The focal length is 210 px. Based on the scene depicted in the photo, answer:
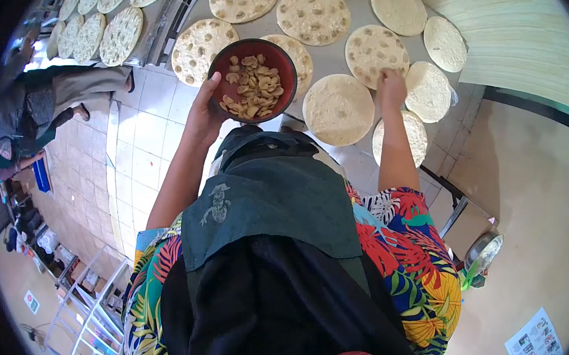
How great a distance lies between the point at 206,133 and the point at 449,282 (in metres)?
0.380

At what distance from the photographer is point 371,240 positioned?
192 mm

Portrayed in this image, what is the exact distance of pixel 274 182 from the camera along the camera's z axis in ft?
0.808

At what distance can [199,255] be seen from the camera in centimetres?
17.8

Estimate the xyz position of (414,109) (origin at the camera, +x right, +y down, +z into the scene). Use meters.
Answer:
(0.393, -0.213, 0.516)

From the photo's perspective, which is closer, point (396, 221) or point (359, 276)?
point (359, 276)

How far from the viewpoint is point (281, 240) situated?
169 millimetres

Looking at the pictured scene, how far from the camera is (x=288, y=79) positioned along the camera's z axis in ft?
1.078

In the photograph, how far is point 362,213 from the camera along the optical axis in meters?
0.236

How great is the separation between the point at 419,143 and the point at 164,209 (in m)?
0.685

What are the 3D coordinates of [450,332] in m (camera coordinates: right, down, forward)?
(0.154, 0.149, 0.103)

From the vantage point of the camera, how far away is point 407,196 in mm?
294

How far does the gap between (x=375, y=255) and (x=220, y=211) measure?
0.163m

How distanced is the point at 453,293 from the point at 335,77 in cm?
53.7

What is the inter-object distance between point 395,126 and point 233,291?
43.1 cm

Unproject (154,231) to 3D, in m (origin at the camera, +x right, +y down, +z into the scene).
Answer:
(-0.219, 0.089, 0.286)

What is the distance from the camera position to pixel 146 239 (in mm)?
274

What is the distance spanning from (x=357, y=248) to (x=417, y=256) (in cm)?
6.9

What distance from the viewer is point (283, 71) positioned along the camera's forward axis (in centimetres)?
34.1
